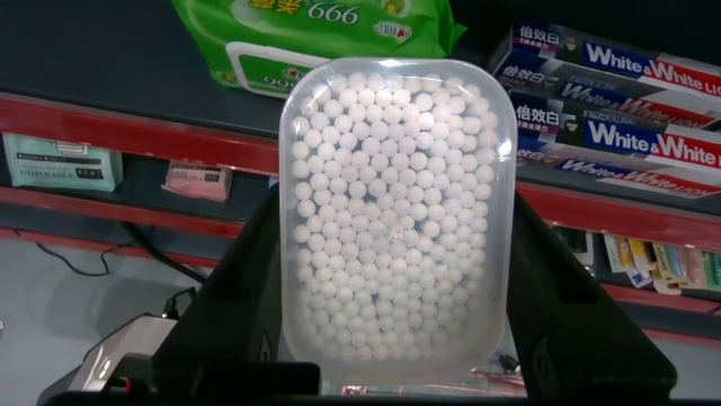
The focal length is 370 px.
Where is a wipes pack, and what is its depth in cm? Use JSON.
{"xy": [266, 40], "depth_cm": 26.5}
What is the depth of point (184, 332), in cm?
7.4
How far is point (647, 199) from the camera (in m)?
0.365
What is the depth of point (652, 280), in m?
0.763
